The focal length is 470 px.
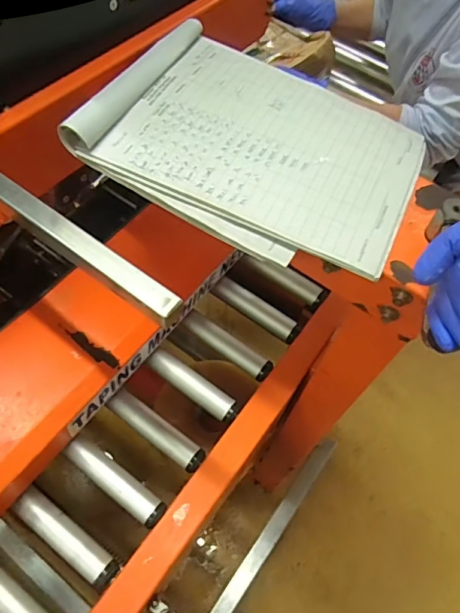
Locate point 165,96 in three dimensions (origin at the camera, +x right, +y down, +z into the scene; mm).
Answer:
(-62, -203, 457)

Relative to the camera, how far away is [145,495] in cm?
53.9

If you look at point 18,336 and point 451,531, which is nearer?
point 18,336

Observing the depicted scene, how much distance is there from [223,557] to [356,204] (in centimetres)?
115.1

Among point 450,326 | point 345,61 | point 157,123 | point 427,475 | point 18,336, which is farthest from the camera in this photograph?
point 427,475

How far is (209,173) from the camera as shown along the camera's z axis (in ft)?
1.360

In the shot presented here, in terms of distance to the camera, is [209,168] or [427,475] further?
[427,475]

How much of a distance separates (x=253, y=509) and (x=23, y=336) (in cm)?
97.1

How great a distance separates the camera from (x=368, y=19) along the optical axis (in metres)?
0.915

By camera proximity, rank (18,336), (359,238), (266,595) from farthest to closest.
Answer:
(266,595)
(18,336)
(359,238)

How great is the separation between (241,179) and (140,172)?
88mm

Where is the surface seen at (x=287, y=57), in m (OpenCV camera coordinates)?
(0.091, -0.396, 0.751)

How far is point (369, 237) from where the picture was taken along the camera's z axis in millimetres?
396

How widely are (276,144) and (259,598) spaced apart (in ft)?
3.724

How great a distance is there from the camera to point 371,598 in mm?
1246

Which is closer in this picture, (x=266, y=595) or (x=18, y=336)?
(x=18, y=336)

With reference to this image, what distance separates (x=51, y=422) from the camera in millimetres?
501

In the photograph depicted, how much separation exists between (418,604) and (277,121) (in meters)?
1.312

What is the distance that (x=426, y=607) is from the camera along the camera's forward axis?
123.2 centimetres

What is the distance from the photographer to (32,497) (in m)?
0.528

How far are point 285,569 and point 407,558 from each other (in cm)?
34.2

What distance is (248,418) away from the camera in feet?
1.931

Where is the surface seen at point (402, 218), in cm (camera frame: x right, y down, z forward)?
(15.0, -7.6, 41.2)
